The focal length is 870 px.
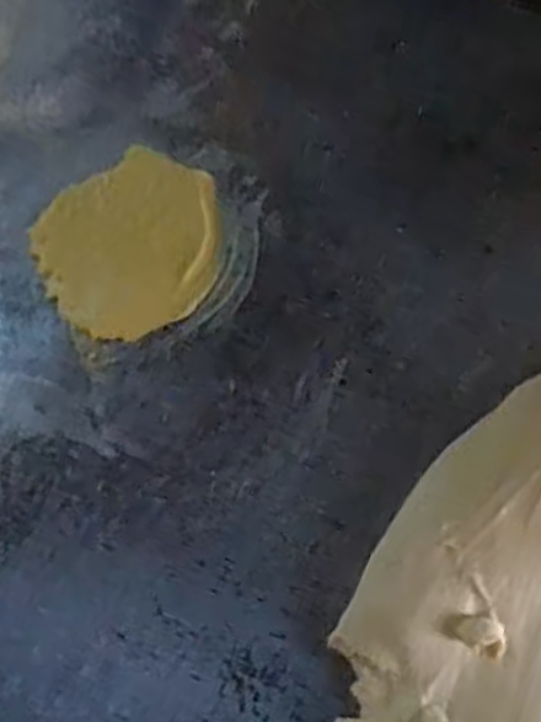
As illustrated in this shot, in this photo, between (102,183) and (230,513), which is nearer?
(230,513)

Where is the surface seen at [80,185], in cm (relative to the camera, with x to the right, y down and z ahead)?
(-12.1, -11.1, 57.3)

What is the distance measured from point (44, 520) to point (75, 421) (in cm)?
6.0

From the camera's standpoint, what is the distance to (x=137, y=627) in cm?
45.4

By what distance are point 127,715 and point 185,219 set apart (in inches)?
11.65

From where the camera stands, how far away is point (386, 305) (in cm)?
54.2

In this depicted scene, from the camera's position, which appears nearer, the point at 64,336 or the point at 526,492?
the point at 526,492

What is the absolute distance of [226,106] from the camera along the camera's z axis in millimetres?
607

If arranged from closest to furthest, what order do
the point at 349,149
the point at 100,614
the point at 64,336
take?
the point at 100,614
the point at 64,336
the point at 349,149

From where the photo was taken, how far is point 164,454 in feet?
1.621

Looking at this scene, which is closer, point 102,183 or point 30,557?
point 30,557

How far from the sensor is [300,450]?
1.636ft

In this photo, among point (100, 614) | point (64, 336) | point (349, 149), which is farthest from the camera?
point (349, 149)

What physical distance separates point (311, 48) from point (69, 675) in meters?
0.444

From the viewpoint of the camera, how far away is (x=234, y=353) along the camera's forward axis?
0.523 m

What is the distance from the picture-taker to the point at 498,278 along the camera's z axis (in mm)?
563

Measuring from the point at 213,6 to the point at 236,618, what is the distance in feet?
1.391

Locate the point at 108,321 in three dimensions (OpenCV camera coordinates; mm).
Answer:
(-96, -23, 523)

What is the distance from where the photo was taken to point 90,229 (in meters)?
0.555

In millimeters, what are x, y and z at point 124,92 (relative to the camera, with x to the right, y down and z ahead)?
(-97, -176, 603)

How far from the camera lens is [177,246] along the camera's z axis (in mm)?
546

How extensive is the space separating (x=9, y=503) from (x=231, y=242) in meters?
0.207

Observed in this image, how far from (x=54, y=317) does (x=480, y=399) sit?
0.259 m
